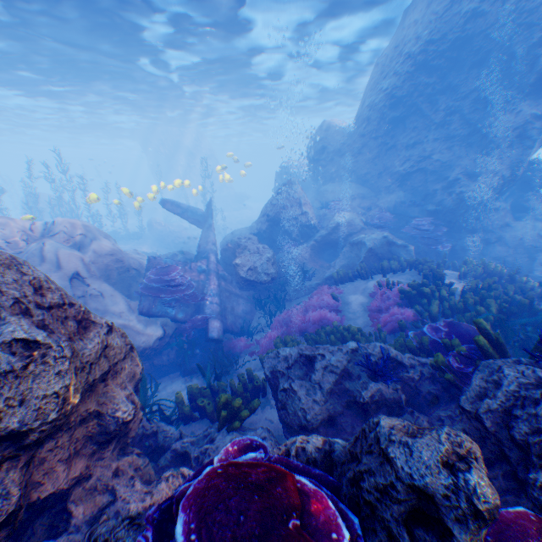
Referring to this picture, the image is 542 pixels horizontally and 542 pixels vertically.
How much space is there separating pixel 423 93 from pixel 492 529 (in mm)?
15812

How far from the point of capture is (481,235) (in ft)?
40.3

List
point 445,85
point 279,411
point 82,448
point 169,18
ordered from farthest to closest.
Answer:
1. point 169,18
2. point 445,85
3. point 279,411
4. point 82,448

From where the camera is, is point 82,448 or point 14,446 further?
point 82,448

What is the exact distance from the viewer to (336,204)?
15.5m

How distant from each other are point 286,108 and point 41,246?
31174mm

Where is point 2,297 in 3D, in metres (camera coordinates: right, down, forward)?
(-2.46, 0.24, 2.49)

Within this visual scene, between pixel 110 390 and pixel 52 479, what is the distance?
0.90m

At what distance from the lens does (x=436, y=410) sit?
4105mm

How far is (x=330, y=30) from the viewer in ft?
48.5

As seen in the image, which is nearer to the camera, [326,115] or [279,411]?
[279,411]

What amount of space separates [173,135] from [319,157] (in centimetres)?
3111

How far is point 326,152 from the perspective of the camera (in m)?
17.1

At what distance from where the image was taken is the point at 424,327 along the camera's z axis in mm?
5551

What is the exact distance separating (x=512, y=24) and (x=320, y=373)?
47.9 ft

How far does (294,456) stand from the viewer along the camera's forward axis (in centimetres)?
265

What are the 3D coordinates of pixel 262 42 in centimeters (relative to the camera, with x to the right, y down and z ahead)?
(-47, -1334, 1584)

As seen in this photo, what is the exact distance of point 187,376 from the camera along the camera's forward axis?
9211mm

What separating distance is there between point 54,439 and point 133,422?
3.71 ft

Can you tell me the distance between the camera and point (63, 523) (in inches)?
110

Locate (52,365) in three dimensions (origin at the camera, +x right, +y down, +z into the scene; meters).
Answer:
(-1.95, 0.84, 2.42)

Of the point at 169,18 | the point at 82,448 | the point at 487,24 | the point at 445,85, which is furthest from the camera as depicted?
the point at 169,18
